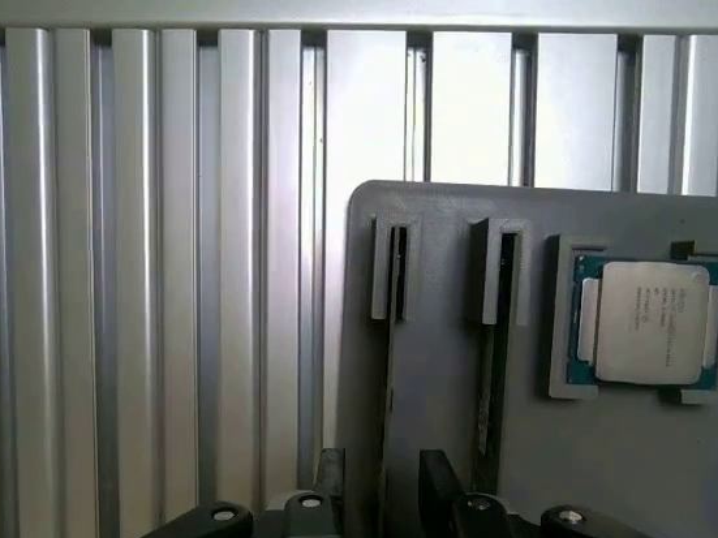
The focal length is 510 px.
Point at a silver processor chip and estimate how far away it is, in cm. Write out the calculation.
Location: (653, 302)
Edges: (648, 383), (655, 262)
Apparent span = √((655 − 648)² + (383 − 262)²) = 121 px
Actual span ≈ 4.2 cm
Depth = focal length × actual span ÷ apparent span = 510 × 4.2 ÷ 121 = 17.7 cm
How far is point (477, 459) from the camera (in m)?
0.188
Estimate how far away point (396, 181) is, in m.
0.188
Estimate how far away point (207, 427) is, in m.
0.200
